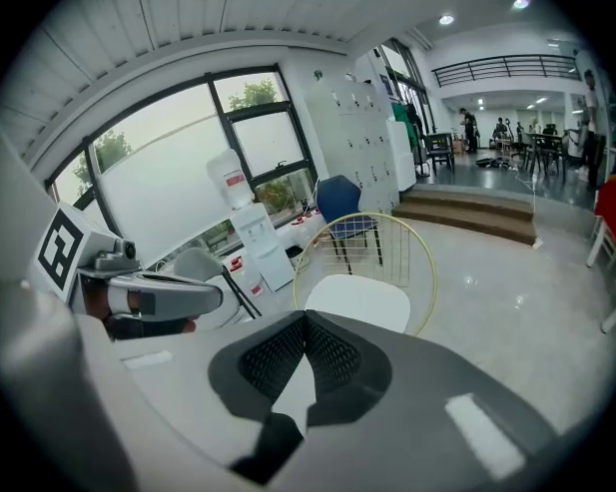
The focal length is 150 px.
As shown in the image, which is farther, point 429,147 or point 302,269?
point 429,147

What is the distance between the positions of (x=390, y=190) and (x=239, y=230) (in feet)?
6.336

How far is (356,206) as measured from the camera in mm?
1421

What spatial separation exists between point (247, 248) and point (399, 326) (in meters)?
1.174

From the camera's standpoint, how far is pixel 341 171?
1592 millimetres

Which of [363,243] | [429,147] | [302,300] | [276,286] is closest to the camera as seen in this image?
[302,300]

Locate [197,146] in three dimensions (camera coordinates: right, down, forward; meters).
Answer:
(-1.215, -1.078, 1.228)

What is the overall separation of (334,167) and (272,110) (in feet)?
3.505

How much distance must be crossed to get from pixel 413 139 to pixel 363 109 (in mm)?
1436

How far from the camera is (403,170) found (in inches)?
72.12

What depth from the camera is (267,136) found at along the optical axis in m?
1.545

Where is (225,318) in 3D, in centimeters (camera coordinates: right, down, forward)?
(-46.3, 41.5, 74.8)

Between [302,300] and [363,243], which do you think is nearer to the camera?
[302,300]

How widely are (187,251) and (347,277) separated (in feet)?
3.571

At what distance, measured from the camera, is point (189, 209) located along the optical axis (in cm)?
139.5

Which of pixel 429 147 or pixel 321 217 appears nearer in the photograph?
pixel 321 217

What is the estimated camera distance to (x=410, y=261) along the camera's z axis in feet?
3.937

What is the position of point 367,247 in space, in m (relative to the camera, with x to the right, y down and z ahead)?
(0.643, 0.025, 1.562)

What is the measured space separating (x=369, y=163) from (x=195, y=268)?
199.6 cm

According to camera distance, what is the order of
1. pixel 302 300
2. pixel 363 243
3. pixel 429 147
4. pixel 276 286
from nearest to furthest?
1. pixel 302 300
2. pixel 276 286
3. pixel 363 243
4. pixel 429 147

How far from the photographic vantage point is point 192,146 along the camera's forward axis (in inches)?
47.33

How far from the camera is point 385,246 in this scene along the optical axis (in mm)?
1511

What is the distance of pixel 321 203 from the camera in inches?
54.17
